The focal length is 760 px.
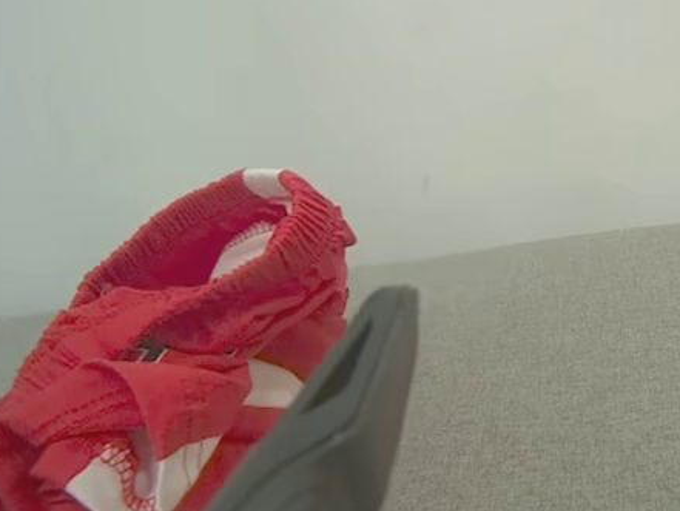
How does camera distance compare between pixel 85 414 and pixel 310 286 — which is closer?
pixel 85 414

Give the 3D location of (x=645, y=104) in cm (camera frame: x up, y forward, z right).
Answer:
(12.0, 55.1, 22.8)

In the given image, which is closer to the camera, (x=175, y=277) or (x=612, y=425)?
(x=612, y=425)

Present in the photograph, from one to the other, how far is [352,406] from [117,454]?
16.0 centimetres

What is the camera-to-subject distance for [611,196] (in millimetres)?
587

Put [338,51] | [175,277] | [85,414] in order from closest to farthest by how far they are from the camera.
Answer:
1. [85,414]
2. [175,277]
3. [338,51]

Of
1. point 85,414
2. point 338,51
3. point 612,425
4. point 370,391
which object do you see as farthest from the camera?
point 338,51

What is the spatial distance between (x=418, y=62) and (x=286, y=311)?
369 millimetres

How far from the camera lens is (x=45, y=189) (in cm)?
73.1

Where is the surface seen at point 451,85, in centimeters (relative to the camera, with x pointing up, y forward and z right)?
(13.2, 59.4, 8.3)

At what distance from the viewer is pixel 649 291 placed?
14.14 inches

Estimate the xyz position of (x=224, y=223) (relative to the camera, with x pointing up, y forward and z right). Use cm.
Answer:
(1.2, 30.5, -4.0)

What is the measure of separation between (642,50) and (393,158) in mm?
214

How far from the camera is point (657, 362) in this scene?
0.988ft

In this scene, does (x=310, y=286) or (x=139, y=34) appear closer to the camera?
(x=310, y=286)

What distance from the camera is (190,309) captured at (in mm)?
267

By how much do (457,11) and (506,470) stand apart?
0.397 m

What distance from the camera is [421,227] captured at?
0.647 m

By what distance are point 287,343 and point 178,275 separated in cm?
6.0

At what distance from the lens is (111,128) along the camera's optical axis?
0.691 m

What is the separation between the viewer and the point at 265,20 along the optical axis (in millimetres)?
619

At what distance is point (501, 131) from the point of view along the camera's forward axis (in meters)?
0.596

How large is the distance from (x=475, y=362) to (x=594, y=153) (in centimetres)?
30.1
